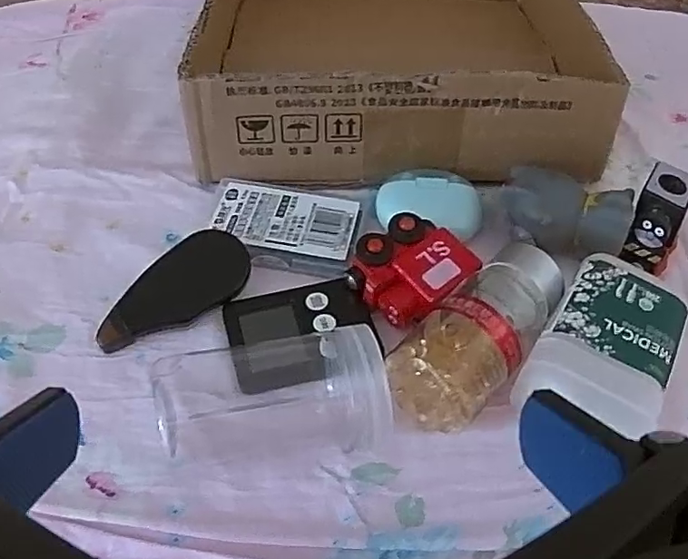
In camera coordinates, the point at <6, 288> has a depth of 12.9 inches.
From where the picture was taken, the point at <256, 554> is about 9.8 inches away.
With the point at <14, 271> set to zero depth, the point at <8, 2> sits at 8.8 inches.
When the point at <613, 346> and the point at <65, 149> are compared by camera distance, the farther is the point at <65, 149>.
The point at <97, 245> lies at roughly 13.9 inches from the camera.
